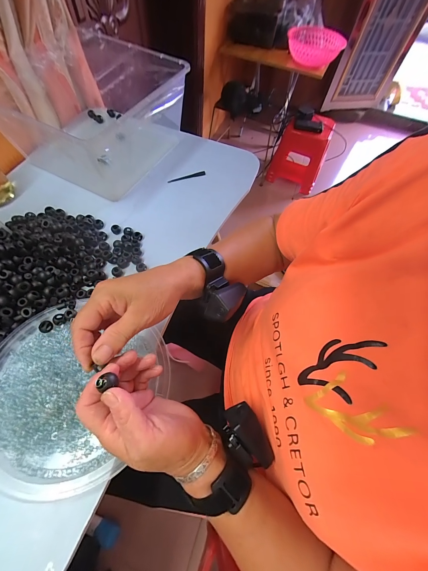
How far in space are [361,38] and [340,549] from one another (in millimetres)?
2067

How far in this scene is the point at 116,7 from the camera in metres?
1.012

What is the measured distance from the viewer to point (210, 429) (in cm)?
26.6

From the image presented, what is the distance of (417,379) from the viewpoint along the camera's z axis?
0.169 meters

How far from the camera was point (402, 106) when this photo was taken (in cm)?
200.7

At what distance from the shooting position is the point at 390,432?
16.1 centimetres

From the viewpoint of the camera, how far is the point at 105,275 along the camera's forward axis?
0.423 m

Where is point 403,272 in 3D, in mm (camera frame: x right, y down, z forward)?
(146, -10, 190)

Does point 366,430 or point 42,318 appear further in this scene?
point 42,318

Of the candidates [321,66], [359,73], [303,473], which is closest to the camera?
[303,473]

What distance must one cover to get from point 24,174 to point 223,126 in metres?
1.471

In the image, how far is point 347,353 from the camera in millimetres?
203

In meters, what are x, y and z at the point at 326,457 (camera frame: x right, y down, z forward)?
(0.087, 0.133, 0.191)

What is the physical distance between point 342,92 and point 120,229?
1.963 metres

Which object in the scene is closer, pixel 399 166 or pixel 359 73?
pixel 399 166

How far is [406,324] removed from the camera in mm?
185

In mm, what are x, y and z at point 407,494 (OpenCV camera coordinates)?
(118, 127, 150)

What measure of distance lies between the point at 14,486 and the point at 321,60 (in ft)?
5.731

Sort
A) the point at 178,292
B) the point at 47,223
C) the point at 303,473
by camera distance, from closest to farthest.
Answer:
the point at 303,473, the point at 178,292, the point at 47,223

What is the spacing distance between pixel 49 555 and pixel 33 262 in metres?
0.355

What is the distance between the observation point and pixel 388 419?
0.165 m

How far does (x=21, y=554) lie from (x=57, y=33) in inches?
34.51
